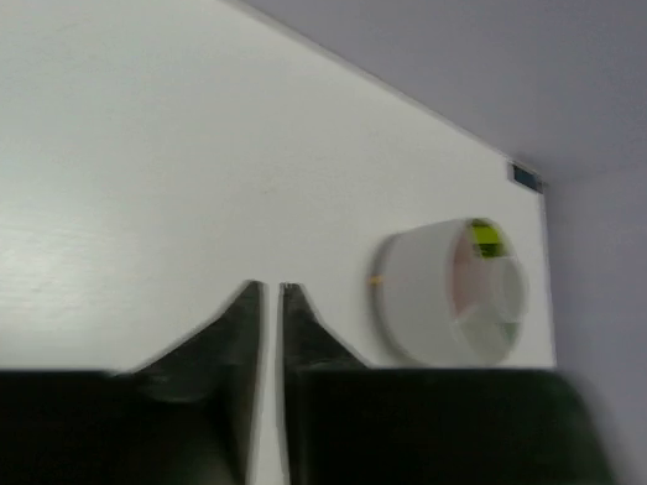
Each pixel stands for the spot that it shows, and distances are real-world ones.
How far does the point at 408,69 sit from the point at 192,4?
0.839ft

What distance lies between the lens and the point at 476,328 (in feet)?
1.68

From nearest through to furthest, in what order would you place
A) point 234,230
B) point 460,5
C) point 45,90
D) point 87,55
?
1. point 45,90
2. point 87,55
3. point 234,230
4. point 460,5

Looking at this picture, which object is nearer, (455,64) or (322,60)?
(322,60)

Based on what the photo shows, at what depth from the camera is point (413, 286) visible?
1.533 ft

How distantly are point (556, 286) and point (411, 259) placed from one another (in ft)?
1.70

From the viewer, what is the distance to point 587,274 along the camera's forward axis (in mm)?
851

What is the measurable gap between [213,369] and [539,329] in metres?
0.80

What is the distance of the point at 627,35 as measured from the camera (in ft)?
1.59

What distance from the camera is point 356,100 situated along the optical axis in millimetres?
527

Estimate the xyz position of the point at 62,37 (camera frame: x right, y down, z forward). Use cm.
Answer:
(-17.6, -13.8, 31.3)

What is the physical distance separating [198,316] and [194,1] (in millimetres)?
257

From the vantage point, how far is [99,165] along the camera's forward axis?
322mm

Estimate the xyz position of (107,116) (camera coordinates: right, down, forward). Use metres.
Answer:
(-0.152, -0.088, 0.329)

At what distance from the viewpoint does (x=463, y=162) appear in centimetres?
67.5

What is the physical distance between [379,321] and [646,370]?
520 mm

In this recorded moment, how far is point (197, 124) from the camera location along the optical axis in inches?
15.01

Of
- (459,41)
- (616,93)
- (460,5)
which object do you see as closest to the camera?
(460,5)

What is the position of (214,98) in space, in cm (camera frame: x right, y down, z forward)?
(-9.0, -11.9, 39.6)

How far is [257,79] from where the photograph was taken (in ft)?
1.41

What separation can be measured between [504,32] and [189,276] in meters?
0.38

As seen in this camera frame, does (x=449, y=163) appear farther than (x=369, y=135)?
Yes

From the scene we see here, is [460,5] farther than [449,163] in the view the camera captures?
No
